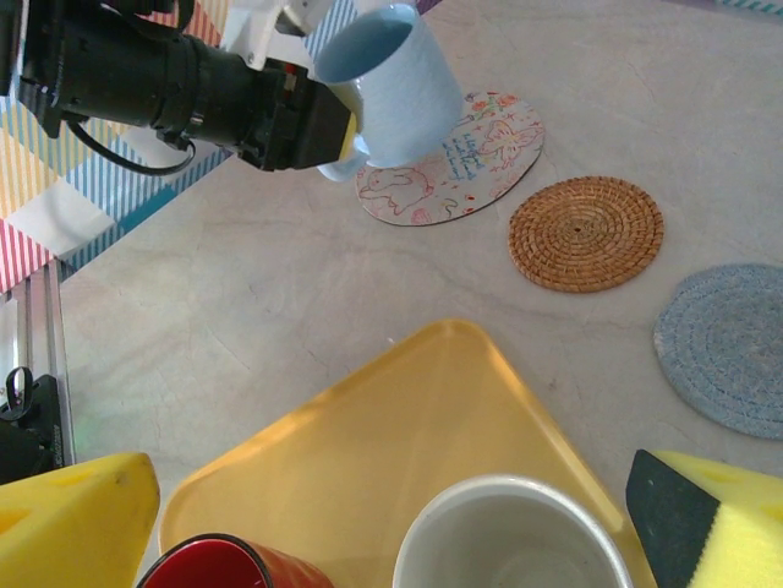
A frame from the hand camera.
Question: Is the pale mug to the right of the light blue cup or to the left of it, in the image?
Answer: Right.

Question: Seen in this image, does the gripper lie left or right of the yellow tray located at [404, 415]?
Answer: Left.

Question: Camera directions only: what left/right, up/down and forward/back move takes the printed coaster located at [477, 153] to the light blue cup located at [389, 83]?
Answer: Left: 8.2 cm, up: 1.8 cm, back: 10.6 cm.

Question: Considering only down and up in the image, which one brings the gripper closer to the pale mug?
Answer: Down.

